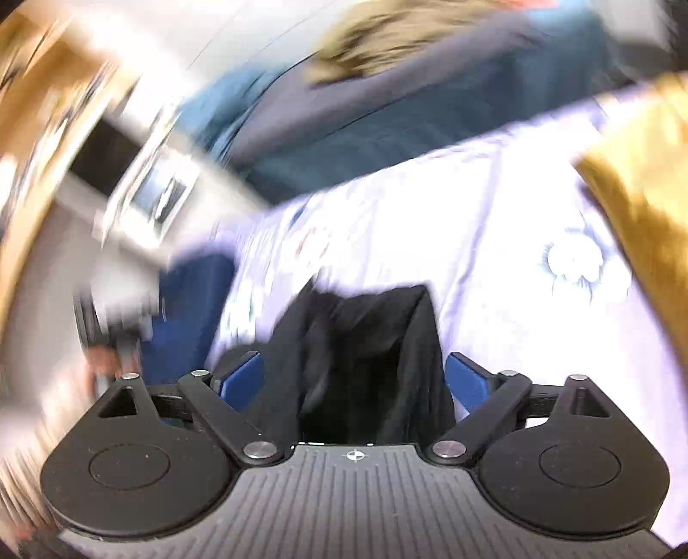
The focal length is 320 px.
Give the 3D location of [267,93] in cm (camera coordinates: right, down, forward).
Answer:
(-45.1, -96.8, 146.3)

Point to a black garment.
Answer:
(366, 366)

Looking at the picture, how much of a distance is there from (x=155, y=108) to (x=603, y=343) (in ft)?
7.842

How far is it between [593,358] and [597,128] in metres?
0.339

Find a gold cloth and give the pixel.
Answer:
(645,193)

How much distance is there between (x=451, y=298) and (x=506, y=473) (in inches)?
13.88

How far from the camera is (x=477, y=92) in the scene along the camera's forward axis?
27.26 inches

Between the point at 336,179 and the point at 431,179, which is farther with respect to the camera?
the point at 336,179

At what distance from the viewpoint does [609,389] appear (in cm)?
21.9

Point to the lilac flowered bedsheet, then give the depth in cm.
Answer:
(494,240), 38.5 cm

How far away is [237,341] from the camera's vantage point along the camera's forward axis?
0.610 meters

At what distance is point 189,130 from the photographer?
1245mm

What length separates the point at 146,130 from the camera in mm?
881

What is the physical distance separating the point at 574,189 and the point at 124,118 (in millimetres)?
1273

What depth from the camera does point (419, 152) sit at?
100.0 centimetres

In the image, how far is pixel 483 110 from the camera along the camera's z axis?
0.745 m

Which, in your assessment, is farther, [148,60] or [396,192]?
[148,60]

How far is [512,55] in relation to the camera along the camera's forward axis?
550 mm

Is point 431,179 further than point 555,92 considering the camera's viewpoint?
No

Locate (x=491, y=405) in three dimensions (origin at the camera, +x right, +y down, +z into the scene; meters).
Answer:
(0.035, 0.032, 0.071)
